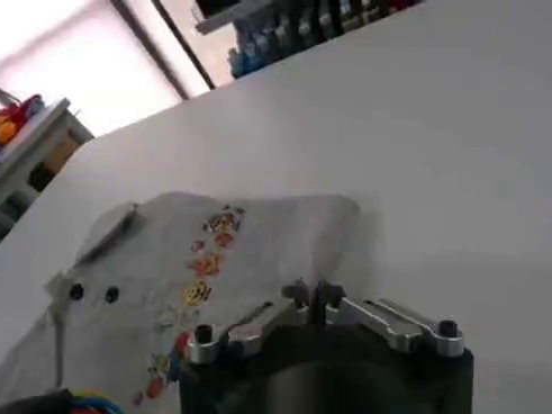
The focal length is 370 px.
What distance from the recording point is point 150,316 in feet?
0.920

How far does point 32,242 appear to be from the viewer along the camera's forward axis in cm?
53.1

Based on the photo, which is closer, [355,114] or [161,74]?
[355,114]

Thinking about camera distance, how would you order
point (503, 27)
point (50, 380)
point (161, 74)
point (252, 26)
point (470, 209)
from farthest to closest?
point (161, 74) → point (252, 26) → point (503, 27) → point (50, 380) → point (470, 209)

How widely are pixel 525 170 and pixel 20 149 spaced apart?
3.889ft

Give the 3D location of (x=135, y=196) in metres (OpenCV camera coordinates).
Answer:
(-0.170, -0.013, 0.467)

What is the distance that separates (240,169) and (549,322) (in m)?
0.294

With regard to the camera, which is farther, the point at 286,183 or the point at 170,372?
the point at 286,183

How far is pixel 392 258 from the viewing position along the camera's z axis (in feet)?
0.750

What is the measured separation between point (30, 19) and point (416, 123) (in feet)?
8.428

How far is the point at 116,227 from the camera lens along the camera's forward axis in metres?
0.366

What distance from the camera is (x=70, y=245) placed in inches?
18.27

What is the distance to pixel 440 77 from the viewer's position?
0.326m

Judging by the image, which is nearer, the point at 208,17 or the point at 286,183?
the point at 286,183

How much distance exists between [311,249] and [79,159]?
0.576 meters

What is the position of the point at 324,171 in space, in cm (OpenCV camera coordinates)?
(4.2, -3.0, 31.9)

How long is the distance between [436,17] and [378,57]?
0.080 metres

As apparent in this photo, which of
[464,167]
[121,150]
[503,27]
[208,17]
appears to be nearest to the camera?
[464,167]

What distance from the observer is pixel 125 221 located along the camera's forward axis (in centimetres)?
37.0

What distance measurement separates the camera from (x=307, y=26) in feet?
4.064

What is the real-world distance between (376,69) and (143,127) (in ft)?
1.294

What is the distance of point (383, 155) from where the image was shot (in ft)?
0.968

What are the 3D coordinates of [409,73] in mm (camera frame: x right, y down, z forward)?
(131, -130, 355)
